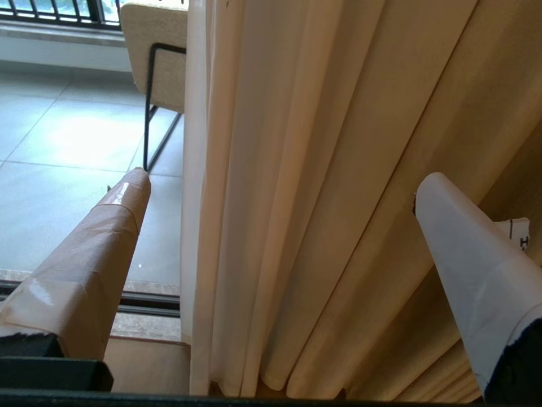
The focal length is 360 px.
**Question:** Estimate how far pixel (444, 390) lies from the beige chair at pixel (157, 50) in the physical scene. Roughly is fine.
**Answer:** 1.3 m

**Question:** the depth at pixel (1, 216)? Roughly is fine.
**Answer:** 1.4 m

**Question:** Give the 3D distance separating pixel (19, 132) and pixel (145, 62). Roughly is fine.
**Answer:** 0.9 m

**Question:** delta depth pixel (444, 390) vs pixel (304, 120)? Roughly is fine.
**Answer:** 0.4 m

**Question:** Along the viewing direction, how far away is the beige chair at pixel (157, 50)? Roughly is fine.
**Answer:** 1.2 m

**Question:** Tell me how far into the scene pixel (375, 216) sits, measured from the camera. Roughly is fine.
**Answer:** 0.6 m

